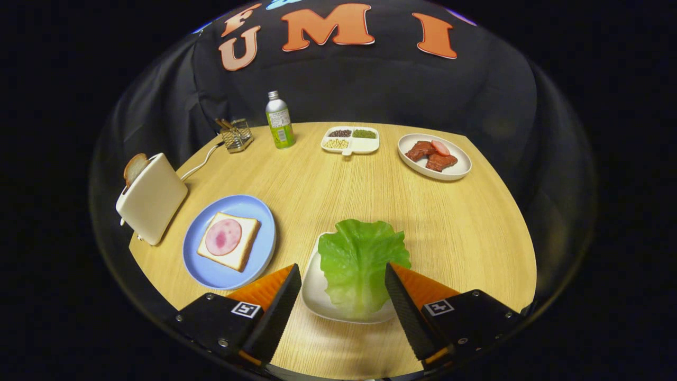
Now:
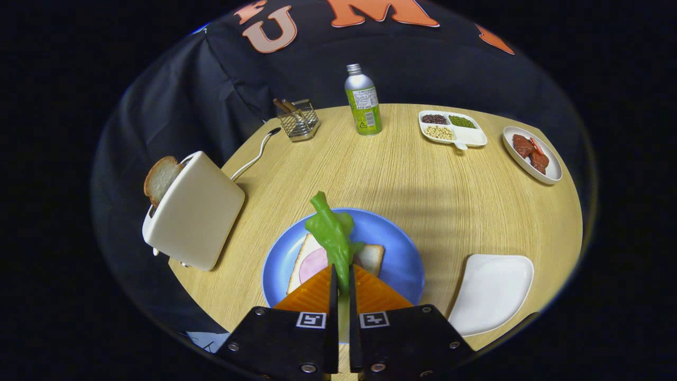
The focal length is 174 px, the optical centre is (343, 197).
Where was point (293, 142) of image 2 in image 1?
[230, 153]
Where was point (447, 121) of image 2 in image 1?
[350, 135]
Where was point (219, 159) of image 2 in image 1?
[176, 162]
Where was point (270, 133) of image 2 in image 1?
[216, 145]
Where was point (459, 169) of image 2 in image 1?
[340, 171]
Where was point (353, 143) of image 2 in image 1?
[269, 154]
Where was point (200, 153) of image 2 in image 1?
[161, 154]
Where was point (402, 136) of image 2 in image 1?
[306, 148]
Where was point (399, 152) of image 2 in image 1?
[297, 161]
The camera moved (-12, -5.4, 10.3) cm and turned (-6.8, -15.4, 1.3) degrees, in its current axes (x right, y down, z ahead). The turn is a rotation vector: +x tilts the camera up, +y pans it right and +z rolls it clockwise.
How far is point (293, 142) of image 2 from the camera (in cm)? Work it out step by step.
Match in image 1: (230, 153)
Lens distortion: too large to triangulate
Estimated depth ≈ 46.8 cm
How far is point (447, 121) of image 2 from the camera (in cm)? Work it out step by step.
Match in image 1: (350, 135)
Lens distortion: too large to triangulate
Estimated depth ≈ 34.1 cm
